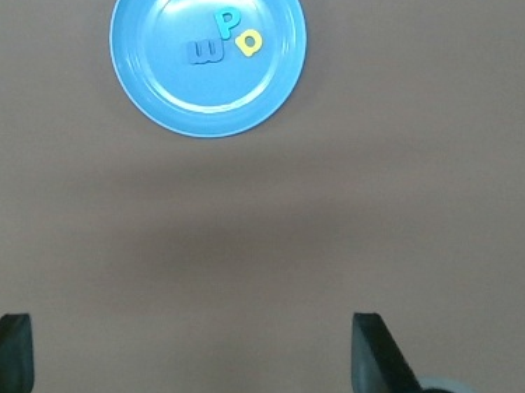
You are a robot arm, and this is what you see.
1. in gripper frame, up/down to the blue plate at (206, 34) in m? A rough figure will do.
0.12 m up
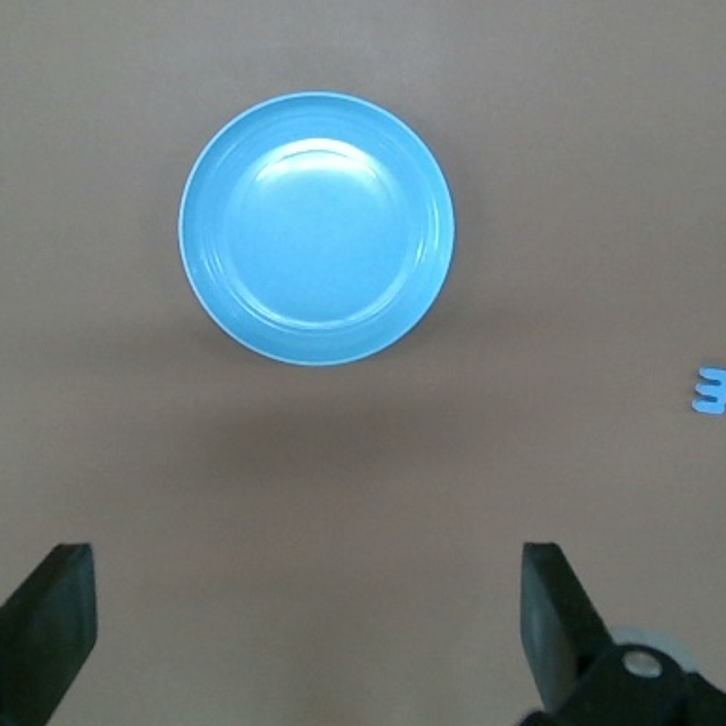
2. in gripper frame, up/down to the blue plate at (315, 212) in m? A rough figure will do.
0.08 m up
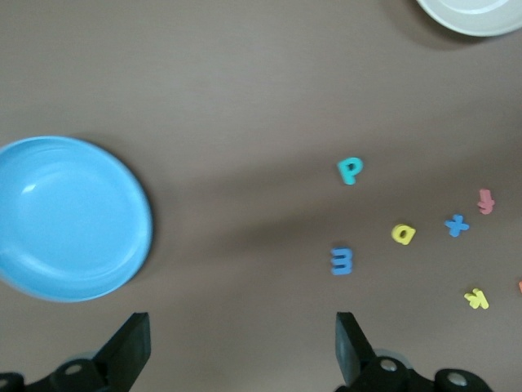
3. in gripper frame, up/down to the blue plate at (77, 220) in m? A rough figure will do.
0.02 m up
